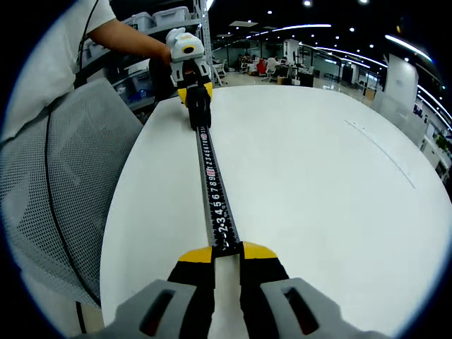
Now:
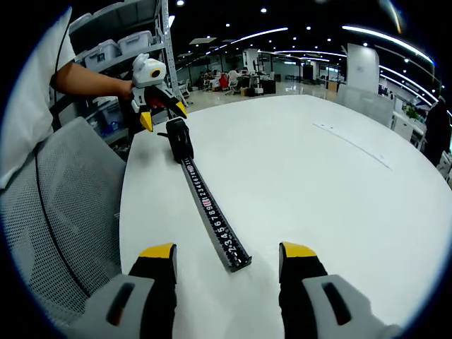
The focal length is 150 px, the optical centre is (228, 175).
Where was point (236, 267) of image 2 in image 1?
[222, 251]
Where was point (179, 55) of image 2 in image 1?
[219, 35]
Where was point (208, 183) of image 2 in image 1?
[218, 154]
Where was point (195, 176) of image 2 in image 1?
[206, 145]
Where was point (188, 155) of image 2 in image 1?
[206, 124]
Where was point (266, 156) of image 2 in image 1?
[289, 139]
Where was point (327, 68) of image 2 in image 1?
[367, 74]
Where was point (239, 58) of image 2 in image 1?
[279, 47]
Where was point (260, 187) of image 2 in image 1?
[274, 168]
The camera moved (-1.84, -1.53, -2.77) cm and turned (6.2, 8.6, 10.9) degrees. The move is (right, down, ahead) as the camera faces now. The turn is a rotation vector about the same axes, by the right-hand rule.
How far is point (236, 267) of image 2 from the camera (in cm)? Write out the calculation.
Same point in image 1: (222, 251)
Lens distortion: too large to triangulate
Depth: about 13.5 cm
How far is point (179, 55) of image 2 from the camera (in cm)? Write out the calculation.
Same point in image 1: (219, 35)
Lens distortion: too large to triangulate
Depth: about 440.9 cm
